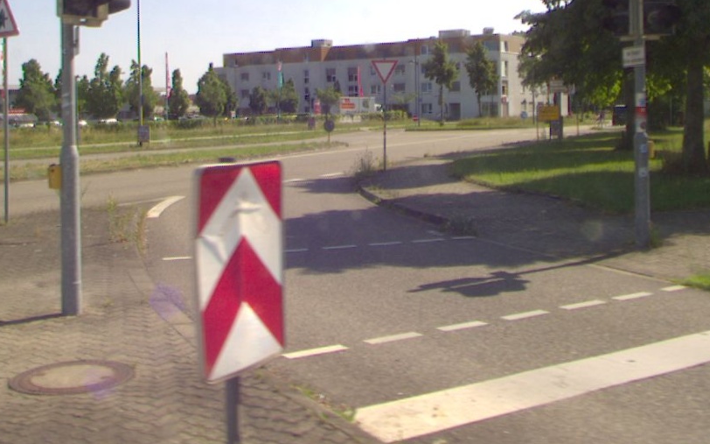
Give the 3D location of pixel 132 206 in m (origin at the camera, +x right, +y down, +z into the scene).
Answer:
(-4.08, -0.27, 15.52)

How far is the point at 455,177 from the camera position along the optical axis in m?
21.9

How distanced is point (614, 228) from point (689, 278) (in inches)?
134

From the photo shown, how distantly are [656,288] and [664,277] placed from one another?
2.54ft

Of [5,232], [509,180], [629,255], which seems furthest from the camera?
[509,180]

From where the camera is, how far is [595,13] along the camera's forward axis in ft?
53.0

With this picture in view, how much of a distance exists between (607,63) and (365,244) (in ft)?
26.1

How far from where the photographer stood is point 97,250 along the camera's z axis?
10393mm

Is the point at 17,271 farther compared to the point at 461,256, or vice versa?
the point at 461,256

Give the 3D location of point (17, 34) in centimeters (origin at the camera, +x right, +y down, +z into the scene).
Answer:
(-519, -274, 1265)

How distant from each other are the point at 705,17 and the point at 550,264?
7419 millimetres

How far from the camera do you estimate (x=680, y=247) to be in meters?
10.8

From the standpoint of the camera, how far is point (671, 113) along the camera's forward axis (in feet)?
210

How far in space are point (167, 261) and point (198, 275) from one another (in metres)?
1.05

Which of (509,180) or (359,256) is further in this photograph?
(509,180)

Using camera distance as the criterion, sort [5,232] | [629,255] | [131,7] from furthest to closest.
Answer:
[5,232], [629,255], [131,7]

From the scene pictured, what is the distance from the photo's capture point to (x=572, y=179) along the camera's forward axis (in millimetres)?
17819

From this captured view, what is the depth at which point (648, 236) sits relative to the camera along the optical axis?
35.2 ft

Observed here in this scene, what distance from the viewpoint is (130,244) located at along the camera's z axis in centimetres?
1068

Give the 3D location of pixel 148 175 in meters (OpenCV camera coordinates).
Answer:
(-6.16, -1.32, 25.17)

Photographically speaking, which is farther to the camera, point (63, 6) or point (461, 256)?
point (461, 256)

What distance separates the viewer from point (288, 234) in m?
3.37

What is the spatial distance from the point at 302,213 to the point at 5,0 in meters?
6.14
